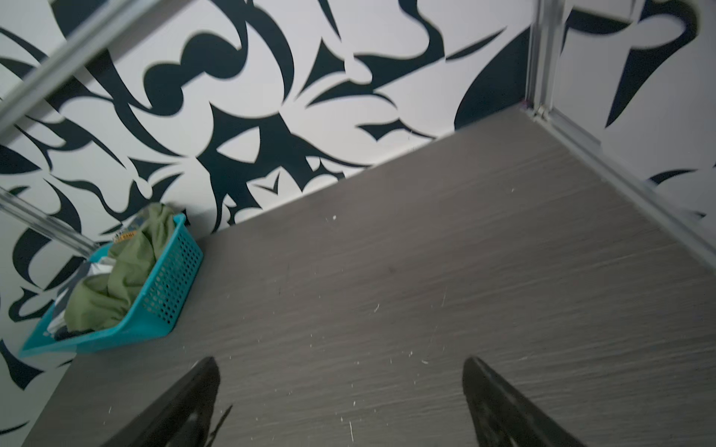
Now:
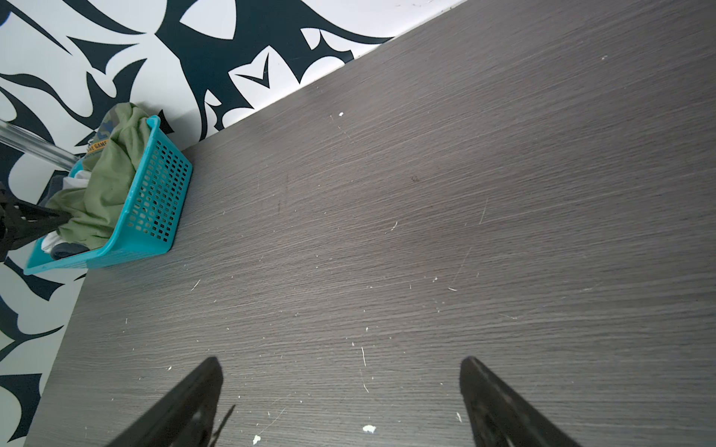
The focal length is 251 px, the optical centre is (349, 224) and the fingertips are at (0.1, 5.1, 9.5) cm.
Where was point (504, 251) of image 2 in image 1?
[462, 328]
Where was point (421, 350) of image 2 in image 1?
[401, 420]
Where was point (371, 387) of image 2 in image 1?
out of view
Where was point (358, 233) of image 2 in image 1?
[347, 314]
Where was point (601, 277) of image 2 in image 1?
[532, 347]
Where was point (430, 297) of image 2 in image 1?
[407, 370]
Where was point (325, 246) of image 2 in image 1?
[318, 326]
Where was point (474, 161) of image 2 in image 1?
[434, 257]
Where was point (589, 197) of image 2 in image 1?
[516, 285]
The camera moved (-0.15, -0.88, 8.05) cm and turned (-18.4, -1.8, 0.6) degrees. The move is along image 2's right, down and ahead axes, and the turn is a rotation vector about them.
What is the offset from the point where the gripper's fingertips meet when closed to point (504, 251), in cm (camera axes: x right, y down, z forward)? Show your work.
Match in image 1: (462, 328)
Lens distortion: small
Corrected for the turn = (462, 328) rotated by (18.4, 1.8, -0.6) degrees = (463, 242)
Disparity in x = 463 - 504 = -41 px
Pixels from centre = 463 - 349 = 114 px
Depth = (focal length * move right - pixels from centre * move ahead) / disparity = (251 * (-0.15) - 114 * 8.05) / (-41) = (-37.65 - 917.7) / (-41) = -955.35 / (-41) = 23.3 cm
Right of the camera: about 14.5 cm
Down from the camera: about 2.3 cm
From the fingertips = (right, down, depth) - fingertips = (14.5, 2.3, 23.3) - (0.1, 5.1, 9.5) = (14.4, -2.8, 13.8) cm
Is that point where the fingertips would close? no
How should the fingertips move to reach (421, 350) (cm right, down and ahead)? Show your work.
Match in image 1: (401, 420)
Lens distortion: small, but non-square pixels can throw off triangulation
Depth: about 23.7 cm
Right of the camera: about 6.8 cm
Down from the camera: about 11.1 cm
From the fingertips = (right, down, depth) - fingertips = (6.8, 11.1, 23.7) - (0.1, 5.1, 9.5) = (6.7, 6.0, 14.2) cm
Is that point where the fingertips would close? no
